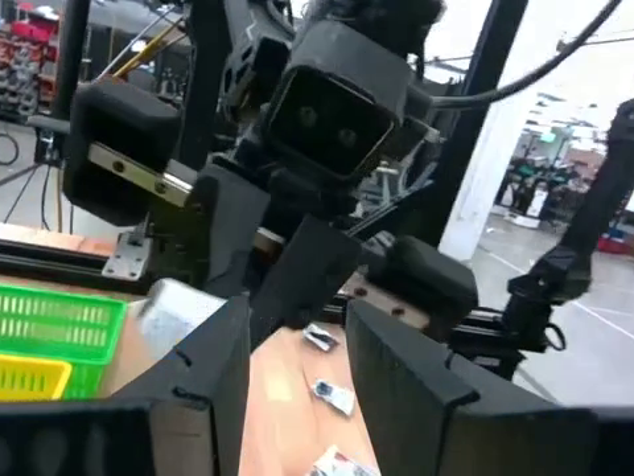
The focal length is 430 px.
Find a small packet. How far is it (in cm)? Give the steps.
Position in the image: (337, 396)
Edges: (316, 382), (353, 406)
Apparent size = √((353 - 316)² + (406 - 382)²) = 44 px
Actual size ≈ 4.7 cm
Depth = focal length × actual size / apparent size = 430 × 4.7 / 44 = 45.9 cm
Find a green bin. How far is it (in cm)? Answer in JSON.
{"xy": [3, 319], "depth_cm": 43.3}
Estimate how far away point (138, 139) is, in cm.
18.0
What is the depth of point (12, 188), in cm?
338.5
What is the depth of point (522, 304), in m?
0.707
